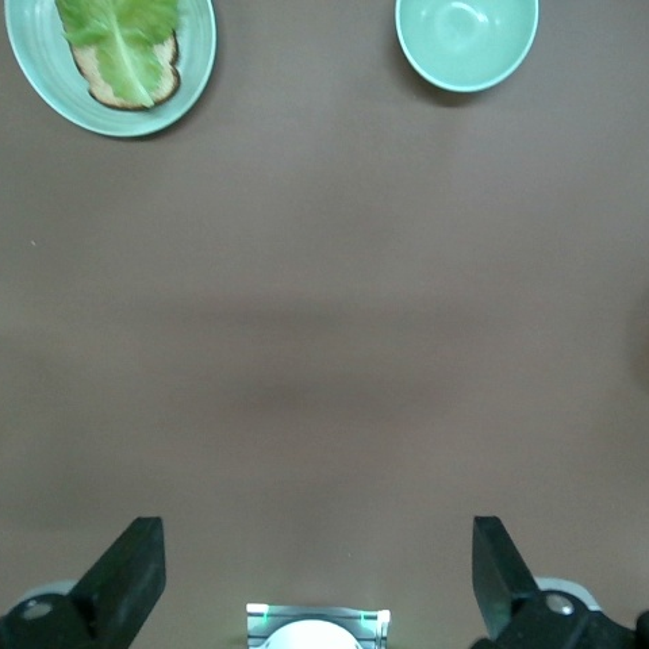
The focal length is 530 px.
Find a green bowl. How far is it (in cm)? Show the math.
Pixel: (464, 46)
Edge pixels: (402, 45), (530, 45)
Size in pixels = 530 − 402 = 128 px
Real size ≈ 12.3 cm
Depth = focal length × real size ÷ size in pixels = 530 × 12.3 ÷ 128 = 50.9 cm
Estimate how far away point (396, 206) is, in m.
0.580
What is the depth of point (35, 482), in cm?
66.1
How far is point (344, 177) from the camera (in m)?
0.570
